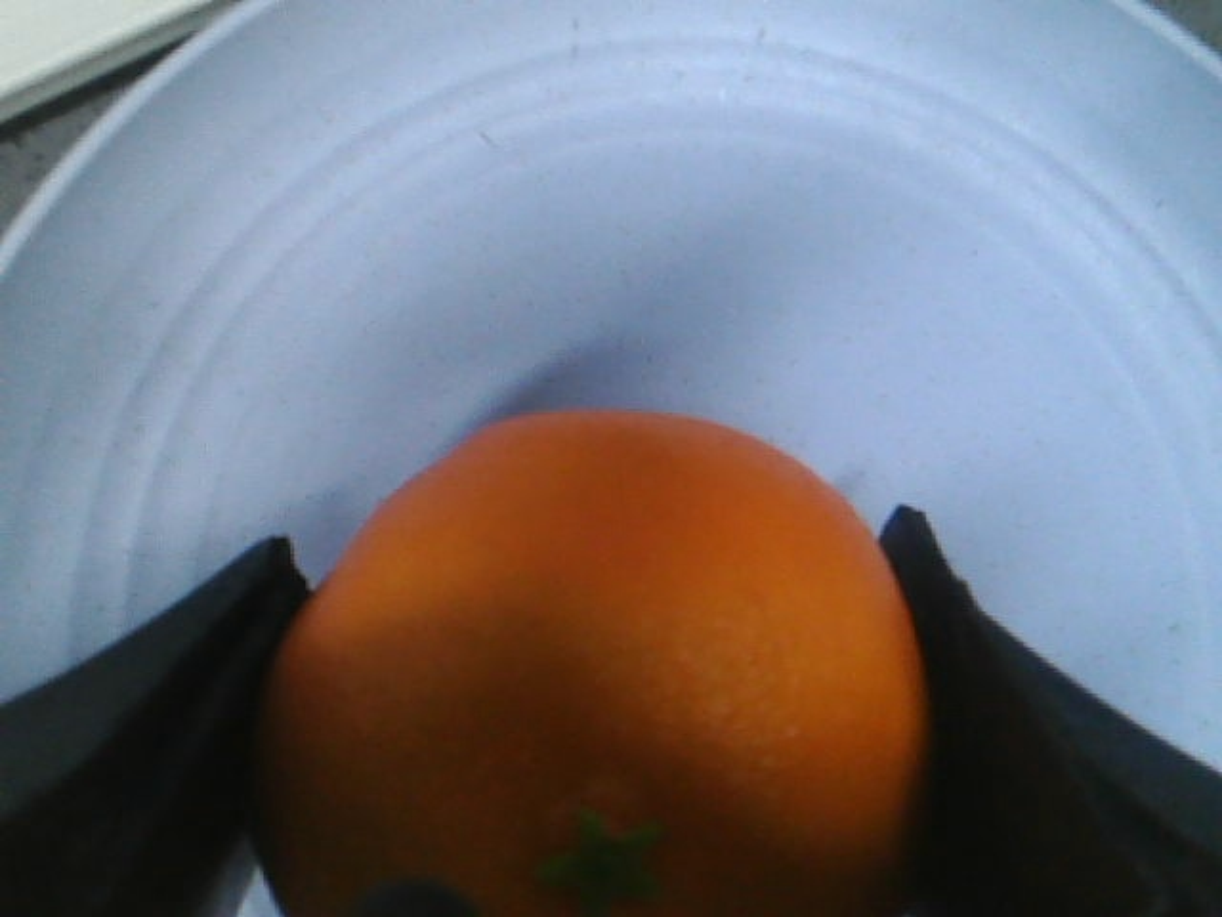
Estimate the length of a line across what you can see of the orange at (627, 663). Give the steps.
Physical size: about 6.5 cm
Opposite edges: (275, 663), (919, 663)
Size in pixels = 919 - 275 = 644 px
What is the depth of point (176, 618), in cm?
8.9
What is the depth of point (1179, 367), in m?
0.16
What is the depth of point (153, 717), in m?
0.08
